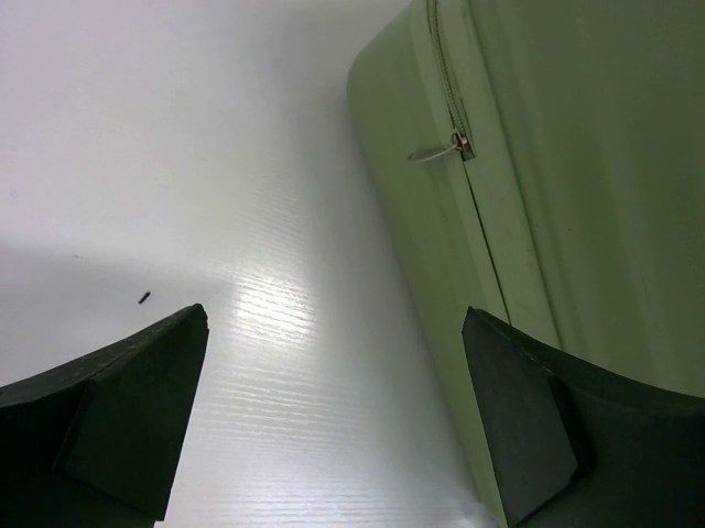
### Need depth of pixel (20, 207) from the camera.
A: 415 mm
B: 235 mm
C: 133 mm
B: 235 mm

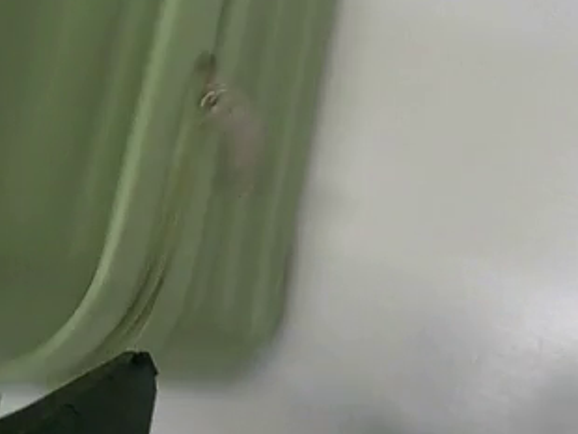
### Need depth of pixel (338, 421) from the camera.
A: 197 mm
B: 307 mm
B: 307 mm

